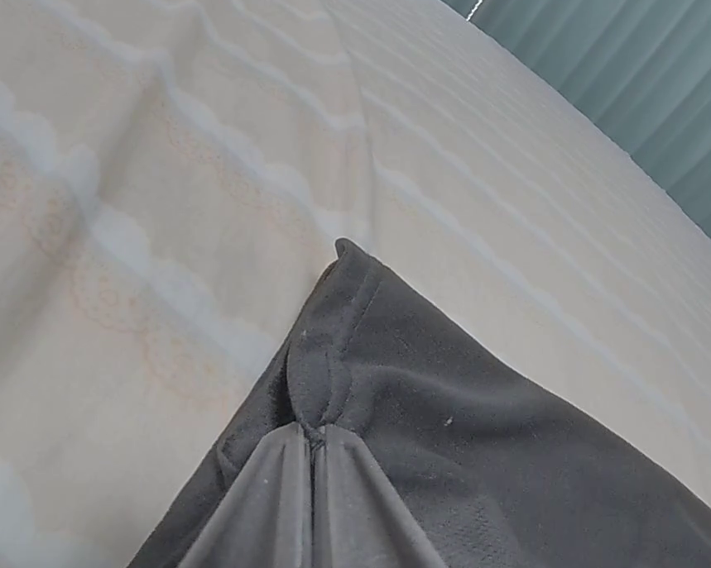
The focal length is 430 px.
Which has the lower depth value, point <399, 102> or point <321, 172>?
Answer: point <321, 172>
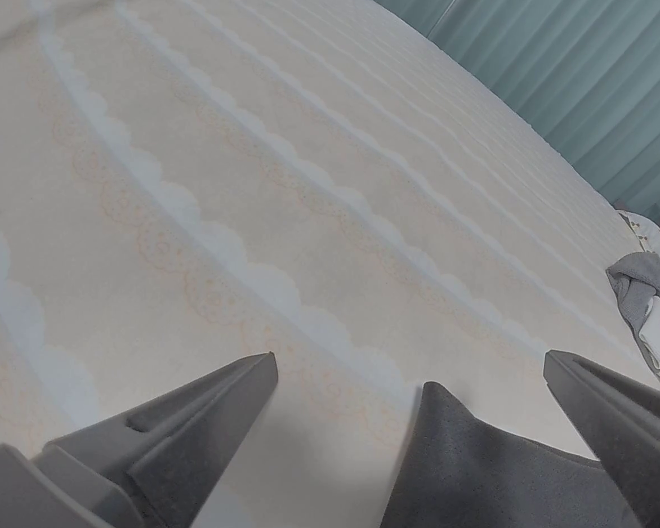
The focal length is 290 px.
Which has the lower depth value, point <423, 303> or point <437, 192>?
Answer: point <423, 303>
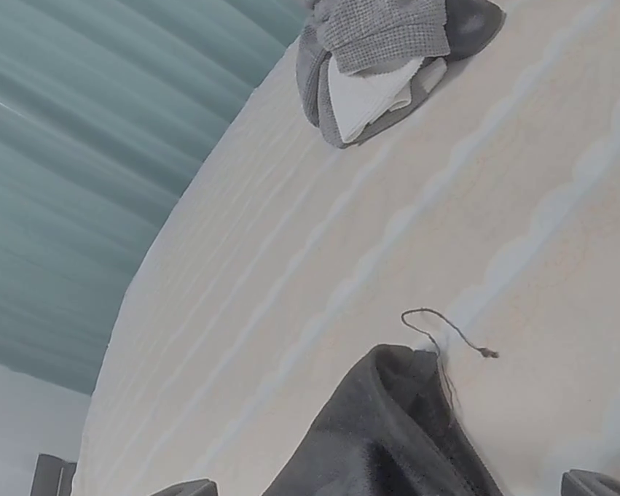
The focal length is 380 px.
Which has the lower depth value, point <162, 111> or point <148, 214>?
Answer: point <162, 111>
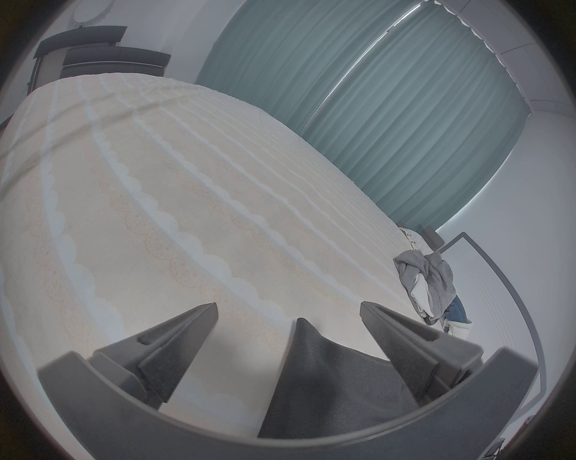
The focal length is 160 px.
Which has the lower depth value, point <372, 243> or point <290, 188>?
Answer: point <290, 188>
